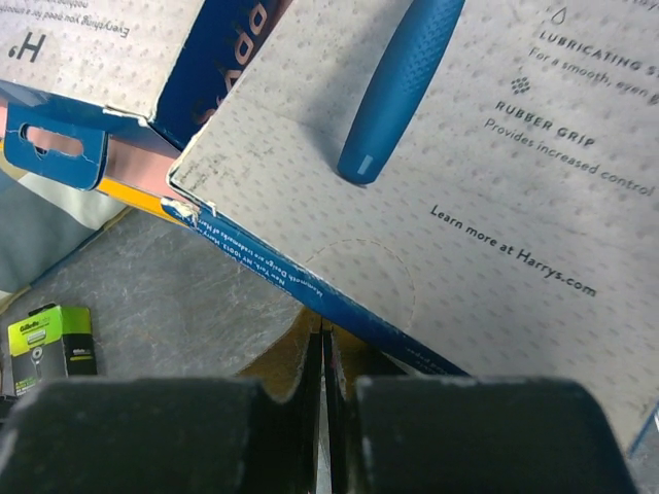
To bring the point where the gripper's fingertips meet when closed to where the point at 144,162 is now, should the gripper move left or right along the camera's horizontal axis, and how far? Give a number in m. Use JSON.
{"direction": "left", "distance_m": 0.066}

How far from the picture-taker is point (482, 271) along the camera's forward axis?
0.084 meters

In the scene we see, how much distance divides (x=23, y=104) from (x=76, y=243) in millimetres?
554

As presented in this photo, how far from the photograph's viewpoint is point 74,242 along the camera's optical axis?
0.616 meters

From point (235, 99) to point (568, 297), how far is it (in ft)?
0.293

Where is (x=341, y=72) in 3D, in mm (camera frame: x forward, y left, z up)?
(100, -3, 44)

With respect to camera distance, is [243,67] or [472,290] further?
[243,67]

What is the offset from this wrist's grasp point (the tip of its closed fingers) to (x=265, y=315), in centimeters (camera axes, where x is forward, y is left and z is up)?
(40.8, 8.5, -7.2)

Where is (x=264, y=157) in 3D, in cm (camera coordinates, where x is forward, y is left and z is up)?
(9.8, 1.6, 2.2)

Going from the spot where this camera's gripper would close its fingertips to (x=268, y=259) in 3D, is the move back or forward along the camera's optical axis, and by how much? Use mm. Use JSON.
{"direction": "back", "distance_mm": 54}

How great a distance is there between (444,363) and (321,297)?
1.17 inches

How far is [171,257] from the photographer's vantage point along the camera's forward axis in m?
0.616

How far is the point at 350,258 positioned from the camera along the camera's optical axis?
0.090 meters

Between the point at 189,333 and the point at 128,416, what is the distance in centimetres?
58.8

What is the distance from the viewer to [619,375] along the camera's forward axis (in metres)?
0.075

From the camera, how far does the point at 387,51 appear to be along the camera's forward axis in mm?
95

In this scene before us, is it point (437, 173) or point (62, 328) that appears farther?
point (62, 328)

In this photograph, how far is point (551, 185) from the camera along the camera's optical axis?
0.085 m

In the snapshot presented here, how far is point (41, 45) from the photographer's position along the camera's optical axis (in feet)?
0.423

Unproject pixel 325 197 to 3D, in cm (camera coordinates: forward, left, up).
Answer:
(9.4, 0.0, 1.2)

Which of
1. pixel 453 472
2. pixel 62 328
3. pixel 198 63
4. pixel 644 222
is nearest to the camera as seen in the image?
pixel 453 472

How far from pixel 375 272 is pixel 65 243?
0.660 m

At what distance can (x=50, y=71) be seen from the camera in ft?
0.411

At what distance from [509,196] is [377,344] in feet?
0.143

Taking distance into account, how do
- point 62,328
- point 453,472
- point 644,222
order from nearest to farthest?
point 453,472
point 644,222
point 62,328

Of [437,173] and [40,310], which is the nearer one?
[437,173]

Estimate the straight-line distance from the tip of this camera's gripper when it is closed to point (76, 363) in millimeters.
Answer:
575
